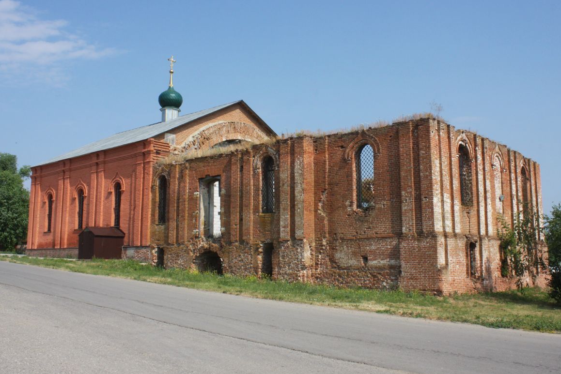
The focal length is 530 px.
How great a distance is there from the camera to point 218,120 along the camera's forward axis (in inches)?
1200

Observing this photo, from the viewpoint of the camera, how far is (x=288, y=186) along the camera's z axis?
64.2ft

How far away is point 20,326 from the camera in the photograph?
951 cm

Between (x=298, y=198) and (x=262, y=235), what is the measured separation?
2316 mm

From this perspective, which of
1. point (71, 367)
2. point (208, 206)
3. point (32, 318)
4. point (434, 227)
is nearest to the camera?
point (71, 367)

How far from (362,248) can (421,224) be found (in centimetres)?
229

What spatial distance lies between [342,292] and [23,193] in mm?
43703

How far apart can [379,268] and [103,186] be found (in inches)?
727

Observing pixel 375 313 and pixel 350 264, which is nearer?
pixel 375 313

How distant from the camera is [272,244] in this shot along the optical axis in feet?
66.0

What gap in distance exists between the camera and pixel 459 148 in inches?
734

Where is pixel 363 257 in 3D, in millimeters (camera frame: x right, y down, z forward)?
(2779, 2349, 17822)

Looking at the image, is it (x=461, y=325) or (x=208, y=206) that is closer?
(x=461, y=325)

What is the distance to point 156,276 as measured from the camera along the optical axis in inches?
793

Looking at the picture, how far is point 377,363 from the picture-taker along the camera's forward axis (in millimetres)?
7523

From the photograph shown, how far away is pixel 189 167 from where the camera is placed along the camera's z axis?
79.1 ft

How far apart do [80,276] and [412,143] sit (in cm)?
1255

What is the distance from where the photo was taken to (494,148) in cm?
2028

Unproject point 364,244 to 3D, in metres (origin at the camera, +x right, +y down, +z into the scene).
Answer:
(2.80, 1.91, 17.84)

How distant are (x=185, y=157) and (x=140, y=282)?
312 inches

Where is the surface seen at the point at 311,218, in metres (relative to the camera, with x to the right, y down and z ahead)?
(1.11, 1.14, 19.26)

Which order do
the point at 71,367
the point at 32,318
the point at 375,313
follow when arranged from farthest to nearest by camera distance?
1. the point at 375,313
2. the point at 32,318
3. the point at 71,367

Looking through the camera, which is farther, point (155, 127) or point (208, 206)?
point (155, 127)
